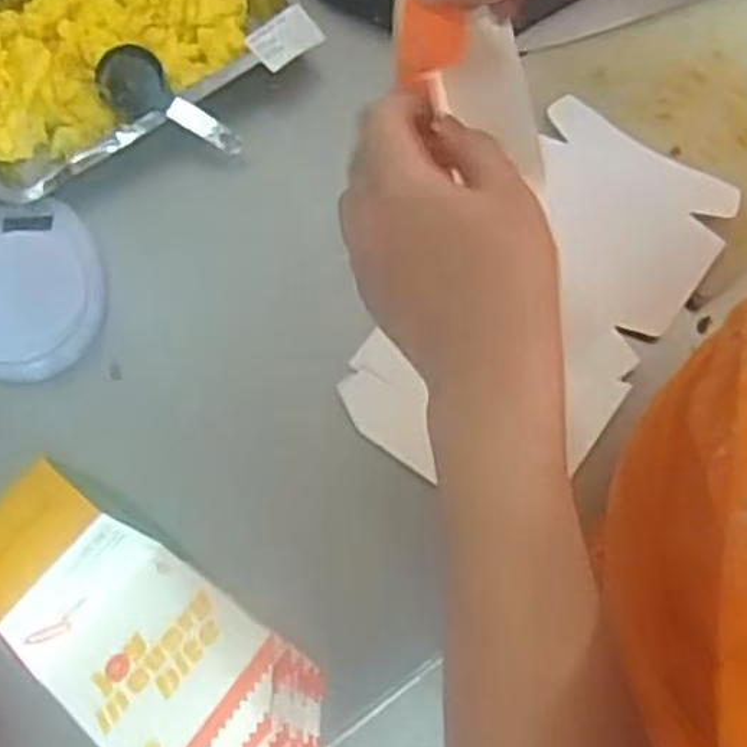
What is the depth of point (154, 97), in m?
0.759
